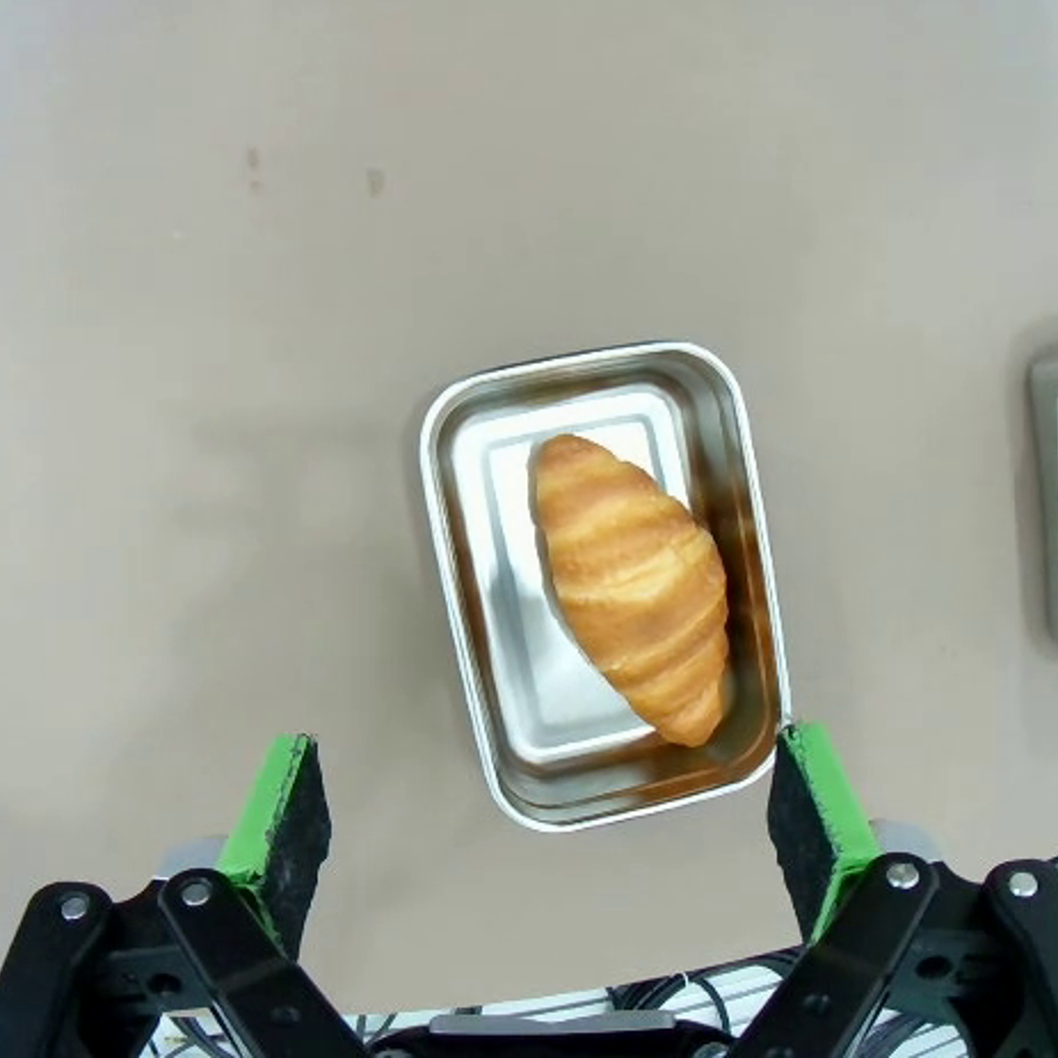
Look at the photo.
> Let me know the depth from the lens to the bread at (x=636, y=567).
~32.0 cm
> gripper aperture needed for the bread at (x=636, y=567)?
~6.7 cm
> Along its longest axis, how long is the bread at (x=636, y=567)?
~12.7 cm
